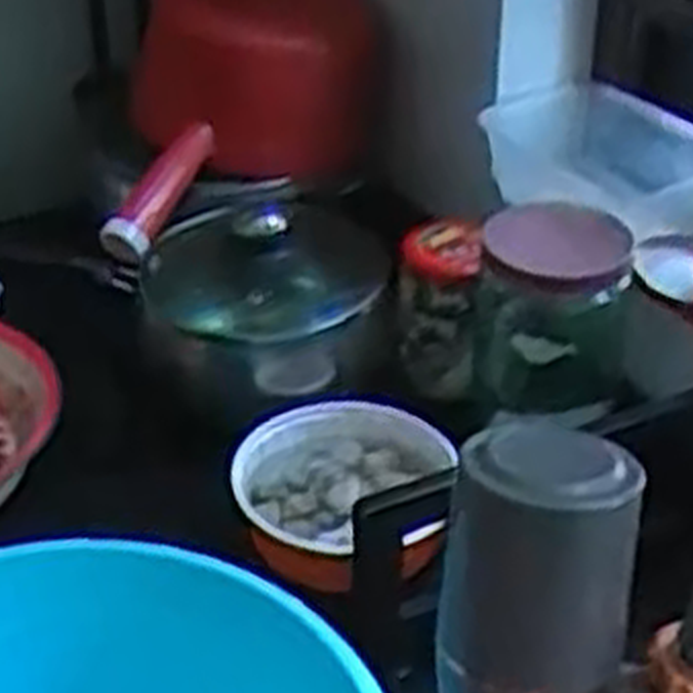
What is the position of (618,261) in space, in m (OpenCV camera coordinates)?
(0.165, -0.052, 0.890)

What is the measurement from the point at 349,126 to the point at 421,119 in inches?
2.71

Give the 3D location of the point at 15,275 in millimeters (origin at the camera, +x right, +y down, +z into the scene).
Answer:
(-263, -56, 1121)

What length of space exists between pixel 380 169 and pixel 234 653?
48.0 centimetres

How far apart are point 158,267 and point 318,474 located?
209mm

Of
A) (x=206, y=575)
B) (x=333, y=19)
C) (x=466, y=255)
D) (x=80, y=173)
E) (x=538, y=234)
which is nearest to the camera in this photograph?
(x=206, y=575)

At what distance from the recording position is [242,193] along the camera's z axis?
3.545 feet

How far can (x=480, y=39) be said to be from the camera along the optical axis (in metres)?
1.025

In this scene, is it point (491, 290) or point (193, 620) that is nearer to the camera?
point (193, 620)

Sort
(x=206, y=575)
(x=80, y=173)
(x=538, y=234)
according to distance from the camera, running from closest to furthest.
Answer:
1. (x=206, y=575)
2. (x=538, y=234)
3. (x=80, y=173)

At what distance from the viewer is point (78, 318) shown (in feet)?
3.635

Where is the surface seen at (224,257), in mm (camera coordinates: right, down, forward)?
(-86, -63, 1006)

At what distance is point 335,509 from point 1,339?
272mm

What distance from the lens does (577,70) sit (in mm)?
1060

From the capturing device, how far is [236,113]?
1.117m

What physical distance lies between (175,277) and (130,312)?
0.050 metres

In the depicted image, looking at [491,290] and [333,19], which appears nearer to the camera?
[491,290]

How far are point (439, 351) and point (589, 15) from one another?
0.263 m

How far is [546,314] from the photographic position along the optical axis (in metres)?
0.910

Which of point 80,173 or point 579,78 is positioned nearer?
point 579,78

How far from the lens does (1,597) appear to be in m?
0.738

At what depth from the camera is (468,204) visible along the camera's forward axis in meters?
1.066

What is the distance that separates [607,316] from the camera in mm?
914
